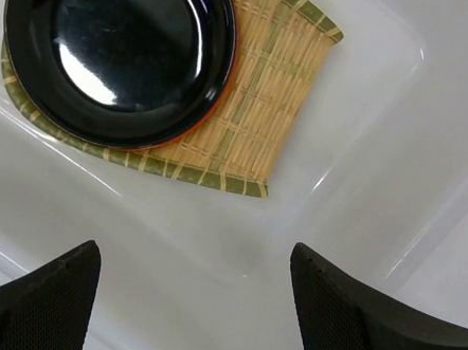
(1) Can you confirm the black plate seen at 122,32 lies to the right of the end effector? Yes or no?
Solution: no
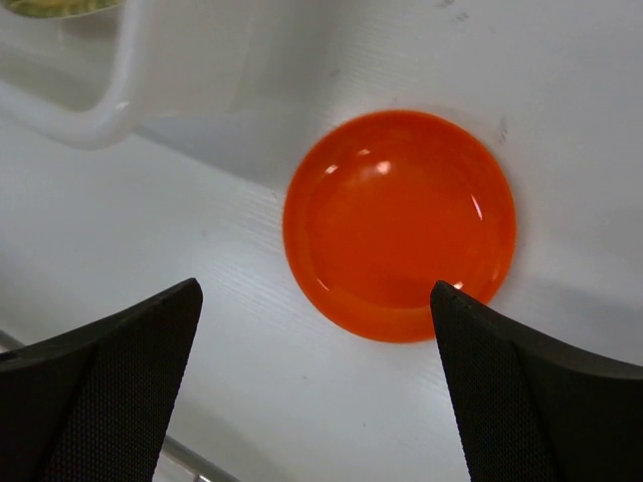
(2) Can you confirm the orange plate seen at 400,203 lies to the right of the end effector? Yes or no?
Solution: yes
